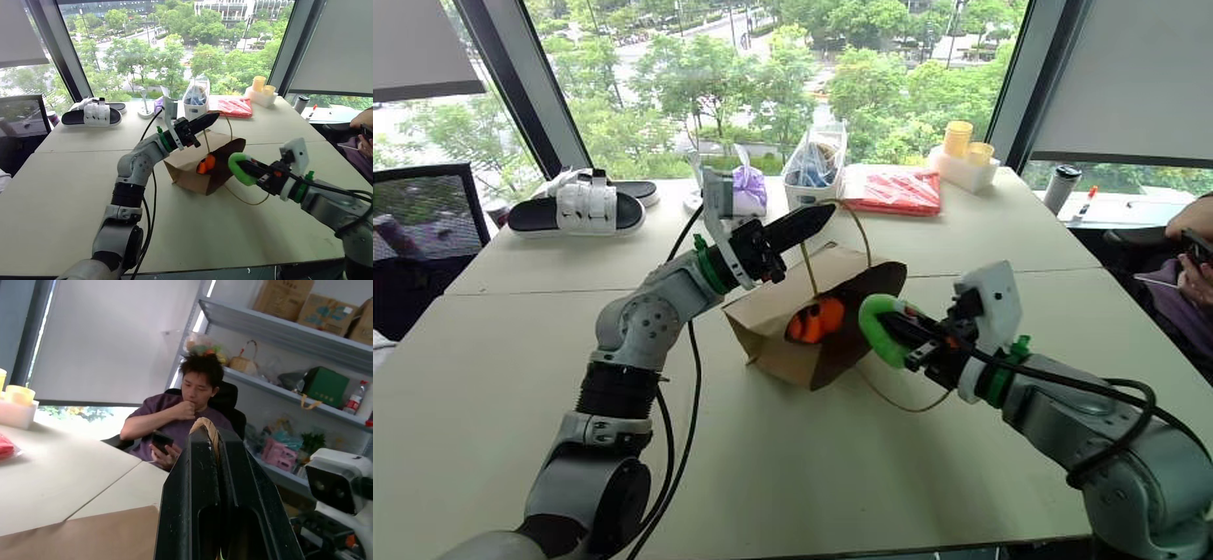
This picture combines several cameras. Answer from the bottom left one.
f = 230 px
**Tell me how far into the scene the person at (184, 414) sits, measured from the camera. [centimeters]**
Approximately 102.9 centimeters.

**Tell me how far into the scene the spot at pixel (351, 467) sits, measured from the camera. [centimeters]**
Approximately 17.7 centimeters.

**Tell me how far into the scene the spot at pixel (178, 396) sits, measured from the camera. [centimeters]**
Approximately 112.2 centimeters.

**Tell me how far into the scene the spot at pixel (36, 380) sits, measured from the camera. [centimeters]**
Approximately 90.8 centimeters.

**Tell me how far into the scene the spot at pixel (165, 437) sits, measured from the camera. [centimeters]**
Approximately 85.9 centimeters.

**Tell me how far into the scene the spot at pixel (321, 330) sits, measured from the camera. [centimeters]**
Approximately 134.5 centimeters.

